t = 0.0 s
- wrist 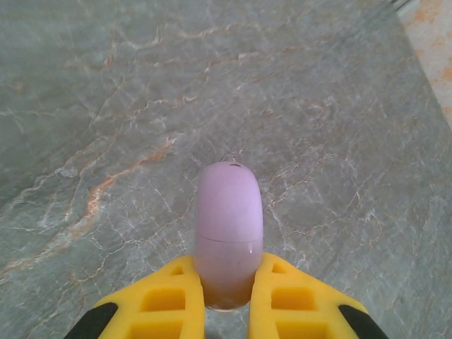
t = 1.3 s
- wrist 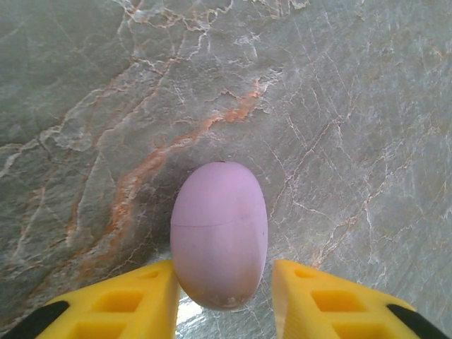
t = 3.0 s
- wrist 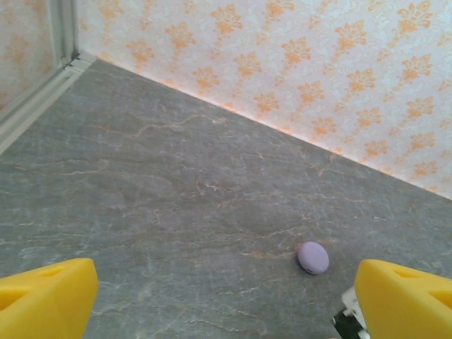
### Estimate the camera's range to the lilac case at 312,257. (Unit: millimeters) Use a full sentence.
The distance from the camera to the lilac case at 312,257 is 419 millimeters.

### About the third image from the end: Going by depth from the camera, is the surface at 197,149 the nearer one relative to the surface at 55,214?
No.

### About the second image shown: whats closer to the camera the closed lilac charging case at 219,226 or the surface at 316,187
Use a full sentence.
Measured from the camera, the closer of the closed lilac charging case at 219,226 and the surface at 316,187 is the closed lilac charging case at 219,226.

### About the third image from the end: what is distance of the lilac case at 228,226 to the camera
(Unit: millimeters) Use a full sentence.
From where the picture was taken, the lilac case at 228,226 is about 74 millimeters away.

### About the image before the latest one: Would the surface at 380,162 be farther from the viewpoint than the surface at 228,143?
Yes.

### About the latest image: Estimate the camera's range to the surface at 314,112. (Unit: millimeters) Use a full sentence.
Seen from the camera, the surface at 314,112 lies at a depth of 609 millimeters.

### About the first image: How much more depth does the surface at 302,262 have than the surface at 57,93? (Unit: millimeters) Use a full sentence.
The range offset of the surface at 302,262 beyond the surface at 57,93 is 65 millimeters.

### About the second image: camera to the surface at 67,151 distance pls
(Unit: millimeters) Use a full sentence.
Measured from the camera, the surface at 67,151 is 85 millimeters away.

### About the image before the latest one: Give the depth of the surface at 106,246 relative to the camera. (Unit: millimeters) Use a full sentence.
The surface at 106,246 has a depth from the camera of 93 millimeters.

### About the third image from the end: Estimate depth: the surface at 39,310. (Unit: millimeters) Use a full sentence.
The estimated depth of the surface at 39,310 from the camera is 164 millimeters.

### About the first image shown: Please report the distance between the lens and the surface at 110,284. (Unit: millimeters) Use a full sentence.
Seen from the camera, the surface at 110,284 lies at a depth of 186 millimeters.

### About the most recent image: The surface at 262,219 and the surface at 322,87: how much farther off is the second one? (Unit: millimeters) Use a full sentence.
With the surface at 262,219 set to zero depth, the surface at 322,87 sits at 110 millimeters.

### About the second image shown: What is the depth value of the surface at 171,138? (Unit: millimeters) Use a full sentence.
Relative to the camera, the surface at 171,138 sits at a depth of 104 millimeters.

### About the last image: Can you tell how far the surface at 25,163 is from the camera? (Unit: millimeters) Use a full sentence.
The distance between the camera and the surface at 25,163 comes out to 377 millimeters.

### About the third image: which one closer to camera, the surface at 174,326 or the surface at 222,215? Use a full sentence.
Between the surface at 174,326 and the surface at 222,215, the one that comes first in depth is the surface at 174,326.

